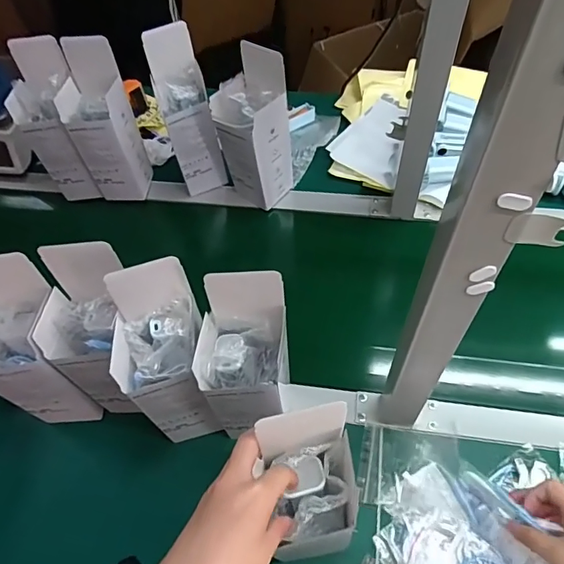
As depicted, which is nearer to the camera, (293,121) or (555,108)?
(555,108)

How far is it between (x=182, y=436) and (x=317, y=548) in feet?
0.63

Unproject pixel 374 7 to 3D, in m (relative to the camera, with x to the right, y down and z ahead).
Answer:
(0.361, -1.070, 1.797)

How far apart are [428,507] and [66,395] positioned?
41.7 cm

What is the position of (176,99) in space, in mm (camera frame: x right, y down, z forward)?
(-158, -273, 691)

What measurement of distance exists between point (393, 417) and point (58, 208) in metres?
0.76

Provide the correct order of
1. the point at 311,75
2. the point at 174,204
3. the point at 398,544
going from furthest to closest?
the point at 311,75, the point at 174,204, the point at 398,544

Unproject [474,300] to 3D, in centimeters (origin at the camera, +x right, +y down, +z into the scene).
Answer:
(13.8, 1.3, 33.0)

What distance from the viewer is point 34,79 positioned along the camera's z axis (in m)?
0.67

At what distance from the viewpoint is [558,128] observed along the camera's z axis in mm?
210

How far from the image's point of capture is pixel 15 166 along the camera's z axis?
0.80 metres

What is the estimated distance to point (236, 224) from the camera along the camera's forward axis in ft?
2.93

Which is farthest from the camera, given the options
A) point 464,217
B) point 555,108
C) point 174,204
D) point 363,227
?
point 363,227

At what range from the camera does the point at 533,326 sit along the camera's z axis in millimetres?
1013

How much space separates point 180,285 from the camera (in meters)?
0.44

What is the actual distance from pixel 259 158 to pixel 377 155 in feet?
0.81

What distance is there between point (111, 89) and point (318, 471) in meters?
0.58

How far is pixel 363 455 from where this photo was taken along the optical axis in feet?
1.77

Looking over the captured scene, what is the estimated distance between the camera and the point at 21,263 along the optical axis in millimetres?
434

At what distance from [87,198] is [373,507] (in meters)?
0.66

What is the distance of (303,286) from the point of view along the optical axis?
3.901 feet

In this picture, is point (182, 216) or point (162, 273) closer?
point (162, 273)

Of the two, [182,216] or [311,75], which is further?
[311,75]
